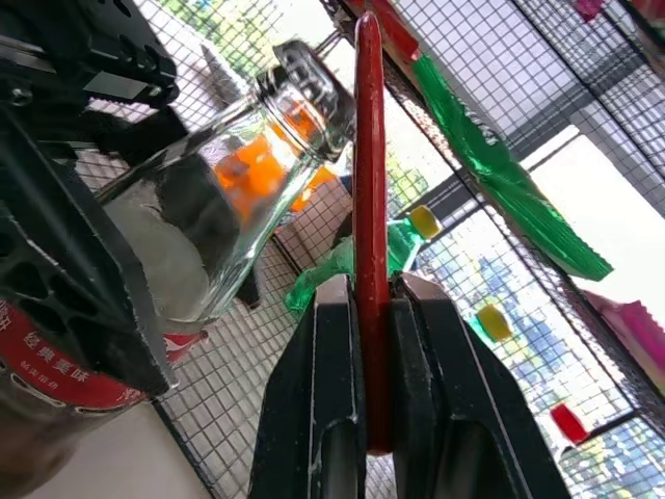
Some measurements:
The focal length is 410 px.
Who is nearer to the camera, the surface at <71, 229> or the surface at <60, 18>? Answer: the surface at <71, 229>
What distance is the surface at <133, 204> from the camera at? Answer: roughly 115 millimeters
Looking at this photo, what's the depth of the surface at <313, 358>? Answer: roughly 68 millimeters
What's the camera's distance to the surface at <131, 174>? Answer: roughly 121 millimeters
